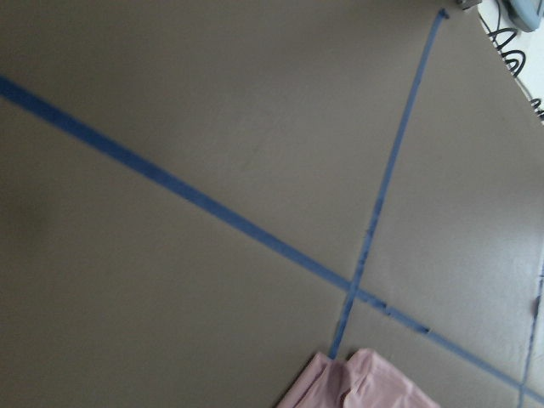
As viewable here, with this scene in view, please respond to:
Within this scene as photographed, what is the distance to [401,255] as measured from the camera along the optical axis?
1.312 ft

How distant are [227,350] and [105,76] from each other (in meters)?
0.185

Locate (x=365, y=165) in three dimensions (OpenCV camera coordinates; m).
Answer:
(0.084, -0.037, 0.356)

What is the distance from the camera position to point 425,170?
16.89 inches

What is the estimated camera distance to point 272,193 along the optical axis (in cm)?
28.9

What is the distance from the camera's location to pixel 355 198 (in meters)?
0.345

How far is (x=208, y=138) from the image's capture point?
0.259 metres

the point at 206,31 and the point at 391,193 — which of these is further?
the point at 391,193

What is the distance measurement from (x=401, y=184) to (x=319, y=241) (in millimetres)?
140

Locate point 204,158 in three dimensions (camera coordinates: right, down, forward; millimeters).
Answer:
(-44, -31, 256)

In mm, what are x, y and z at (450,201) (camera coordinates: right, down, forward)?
(204, -5, 453)

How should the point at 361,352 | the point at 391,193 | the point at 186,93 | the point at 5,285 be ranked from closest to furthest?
the point at 5,285
the point at 186,93
the point at 361,352
the point at 391,193

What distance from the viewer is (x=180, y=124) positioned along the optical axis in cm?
24.7

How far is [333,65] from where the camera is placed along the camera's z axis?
346mm

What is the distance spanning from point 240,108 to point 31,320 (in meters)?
0.179

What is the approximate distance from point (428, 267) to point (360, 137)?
16.8cm

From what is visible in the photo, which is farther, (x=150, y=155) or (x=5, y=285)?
(x=150, y=155)

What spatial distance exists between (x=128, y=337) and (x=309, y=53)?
253mm

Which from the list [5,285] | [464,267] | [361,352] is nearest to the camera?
[5,285]

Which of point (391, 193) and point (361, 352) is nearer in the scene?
point (361, 352)

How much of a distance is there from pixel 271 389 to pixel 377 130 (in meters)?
0.242

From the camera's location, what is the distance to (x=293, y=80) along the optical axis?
12.34 inches

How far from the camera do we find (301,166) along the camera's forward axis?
0.309m
